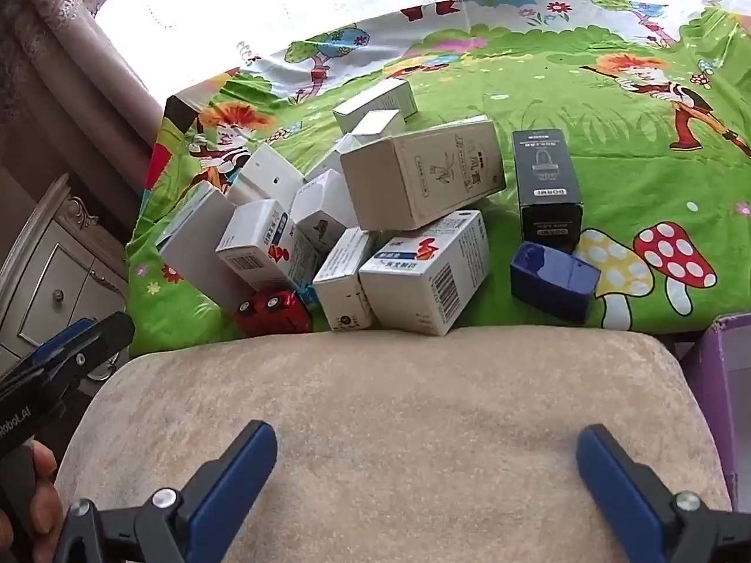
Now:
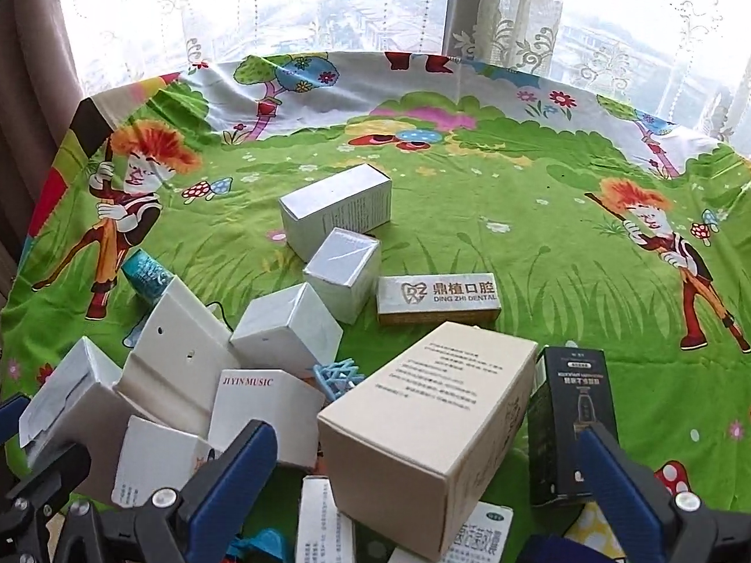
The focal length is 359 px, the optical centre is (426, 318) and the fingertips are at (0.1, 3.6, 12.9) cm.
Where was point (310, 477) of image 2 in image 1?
[348, 229]
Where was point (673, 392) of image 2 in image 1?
[662, 175]
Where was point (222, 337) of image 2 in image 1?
[298, 176]
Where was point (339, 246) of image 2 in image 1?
[373, 117]
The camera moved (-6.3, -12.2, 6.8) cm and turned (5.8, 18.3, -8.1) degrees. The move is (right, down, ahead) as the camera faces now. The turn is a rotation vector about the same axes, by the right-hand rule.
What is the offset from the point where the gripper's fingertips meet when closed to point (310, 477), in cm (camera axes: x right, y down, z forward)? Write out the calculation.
Same point in image 1: (348, 229)
Lens distortion: too large to triangulate
Depth ≈ 14.4 cm
Right of the camera ≈ -5.2 cm
Down from the camera ≈ 7.2 cm
From the fingertips = (right, down, depth) − fingertips = (-5.2, 7.2, 14.4) − (0.1, 3.6, 12.9) = (-5.3, 3.6, 1.5) cm
Between the fingers? no
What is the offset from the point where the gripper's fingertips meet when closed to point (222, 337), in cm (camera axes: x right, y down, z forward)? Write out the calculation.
Same point in image 1: (298, 176)
Lens distortion: too large to triangulate
Depth ≈ 16.7 cm
Right of the camera ≈ -10.8 cm
Down from the camera ≈ 1.0 cm
From the fingertips = (right, down, depth) − fingertips = (-10.8, 1.0, 16.7) − (0.1, 3.6, 12.9) = (-10.9, -2.6, 3.8) cm
Between the fingers? no
